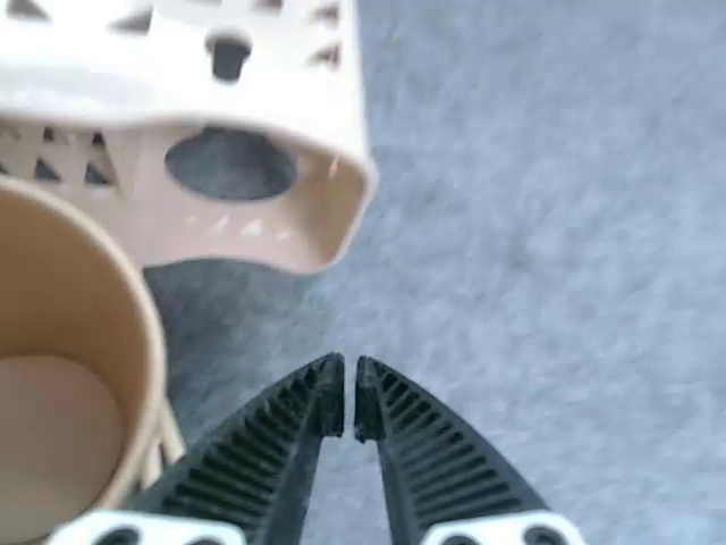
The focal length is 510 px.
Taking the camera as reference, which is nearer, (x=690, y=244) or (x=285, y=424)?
(x=285, y=424)

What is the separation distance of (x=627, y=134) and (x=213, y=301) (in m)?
0.232

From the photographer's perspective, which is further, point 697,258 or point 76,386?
point 697,258

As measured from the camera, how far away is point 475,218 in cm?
23.2

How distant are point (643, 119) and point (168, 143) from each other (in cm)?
24.7

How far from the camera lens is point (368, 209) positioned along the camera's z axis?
21.9cm

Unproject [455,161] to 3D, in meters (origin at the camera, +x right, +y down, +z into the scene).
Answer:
(0.037, -0.052, 0.240)

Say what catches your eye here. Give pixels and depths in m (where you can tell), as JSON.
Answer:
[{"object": "upright cup", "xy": [58, 376], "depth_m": 0.164}, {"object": "basket", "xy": [227, 112]}]

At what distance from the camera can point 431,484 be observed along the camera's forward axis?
0.285 feet

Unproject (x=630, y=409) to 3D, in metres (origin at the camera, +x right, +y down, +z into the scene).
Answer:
(0.108, 0.058, 0.219)

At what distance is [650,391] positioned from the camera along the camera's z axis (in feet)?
0.739

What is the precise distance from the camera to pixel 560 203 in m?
0.248

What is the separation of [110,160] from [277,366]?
98 mm

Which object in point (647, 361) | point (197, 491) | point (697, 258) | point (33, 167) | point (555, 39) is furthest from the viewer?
point (555, 39)

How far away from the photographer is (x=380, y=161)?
228mm

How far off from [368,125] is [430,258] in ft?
0.223

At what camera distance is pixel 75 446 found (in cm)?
15.8

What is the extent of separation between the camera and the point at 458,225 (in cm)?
22.8
